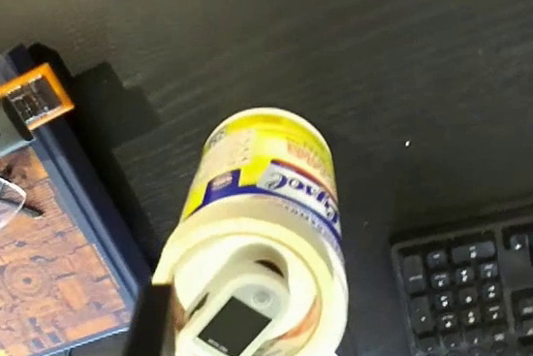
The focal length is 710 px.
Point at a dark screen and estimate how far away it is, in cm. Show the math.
Location: (244, 315)
Edges: (216, 349), (251, 307)
Size in pixels = √((251 − 216)² + (349 − 307)²) = 55 px
True size ≈ 3.0 cm
Depth = focal length × true size / size in pixels = 710 × 3.0 / 55 = 38.7 cm
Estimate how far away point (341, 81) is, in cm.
53.9
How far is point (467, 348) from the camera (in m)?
0.599
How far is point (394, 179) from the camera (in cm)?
57.3
